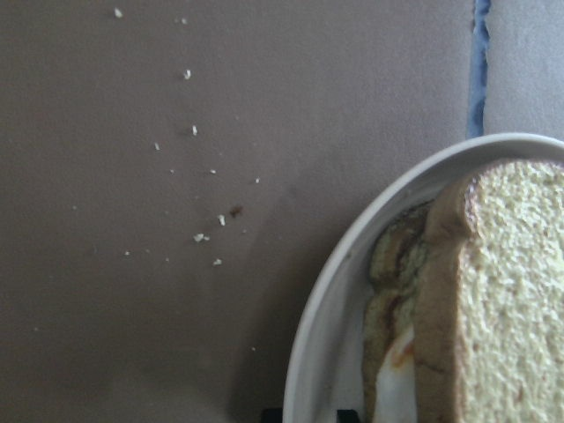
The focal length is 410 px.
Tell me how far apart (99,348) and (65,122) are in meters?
0.076

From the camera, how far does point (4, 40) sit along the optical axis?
0.124m

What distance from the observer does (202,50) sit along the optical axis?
14.4 cm

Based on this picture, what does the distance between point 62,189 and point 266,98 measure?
0.252ft

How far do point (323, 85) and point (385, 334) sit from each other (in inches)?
3.78

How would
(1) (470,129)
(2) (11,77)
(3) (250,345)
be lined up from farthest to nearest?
(1) (470,129), (3) (250,345), (2) (11,77)

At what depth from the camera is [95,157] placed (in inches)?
5.30

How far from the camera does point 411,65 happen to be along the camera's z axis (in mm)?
174

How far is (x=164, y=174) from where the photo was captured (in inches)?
5.61

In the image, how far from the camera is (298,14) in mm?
155

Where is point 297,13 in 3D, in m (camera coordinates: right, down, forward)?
(0.006, -0.076, 0.155)

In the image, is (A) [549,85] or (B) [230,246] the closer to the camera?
(B) [230,246]

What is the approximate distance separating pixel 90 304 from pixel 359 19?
0.146m

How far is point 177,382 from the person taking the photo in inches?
5.84

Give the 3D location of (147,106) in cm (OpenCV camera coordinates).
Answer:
(-4.6, -3.7, 13.9)

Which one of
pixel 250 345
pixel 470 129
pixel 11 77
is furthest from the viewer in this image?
pixel 470 129

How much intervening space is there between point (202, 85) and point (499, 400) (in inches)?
5.52

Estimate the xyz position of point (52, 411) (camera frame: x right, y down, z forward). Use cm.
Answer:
(-7.6, 6.5, 13.5)

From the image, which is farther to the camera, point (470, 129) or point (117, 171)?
point (470, 129)

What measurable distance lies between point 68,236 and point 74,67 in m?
0.054

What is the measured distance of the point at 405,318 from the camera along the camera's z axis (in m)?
0.139

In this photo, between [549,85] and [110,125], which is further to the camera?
[549,85]

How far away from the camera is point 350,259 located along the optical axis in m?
0.156
